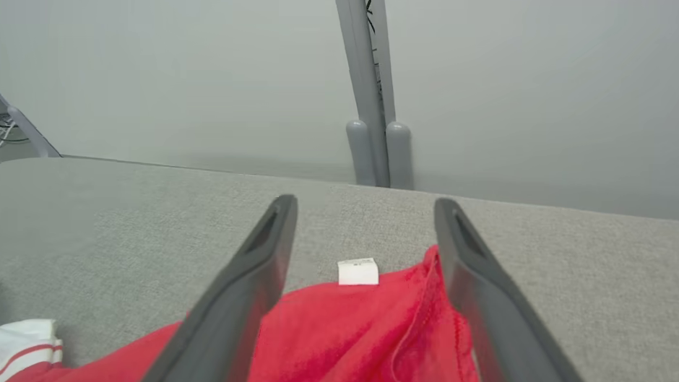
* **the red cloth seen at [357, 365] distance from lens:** 7.0 in
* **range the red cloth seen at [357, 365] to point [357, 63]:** 17.4 in
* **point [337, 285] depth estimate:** 9.3 in
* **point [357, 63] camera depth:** 20.5 in
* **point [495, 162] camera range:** 21.9 in
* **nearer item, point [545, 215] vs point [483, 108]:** Point [545, 215]
